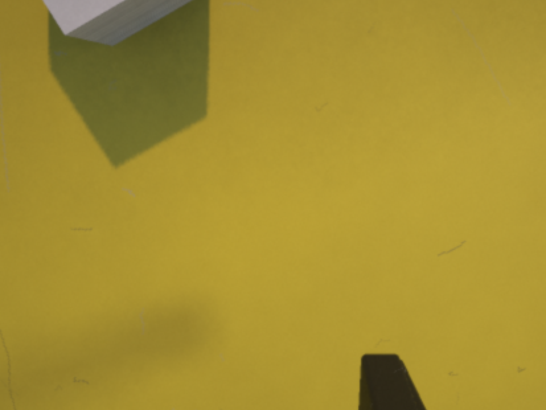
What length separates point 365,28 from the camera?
0.15m

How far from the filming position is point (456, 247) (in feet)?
0.56

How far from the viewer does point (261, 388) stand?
186mm

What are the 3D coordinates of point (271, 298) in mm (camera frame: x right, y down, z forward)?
(0, 34, 177)

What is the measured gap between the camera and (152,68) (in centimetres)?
15.9

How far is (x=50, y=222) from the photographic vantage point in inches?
6.79

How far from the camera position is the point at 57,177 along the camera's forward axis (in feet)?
0.55

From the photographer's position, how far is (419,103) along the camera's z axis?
6.29 inches

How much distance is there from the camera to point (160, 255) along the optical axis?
0.17 metres

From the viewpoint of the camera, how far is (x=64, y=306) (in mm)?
180
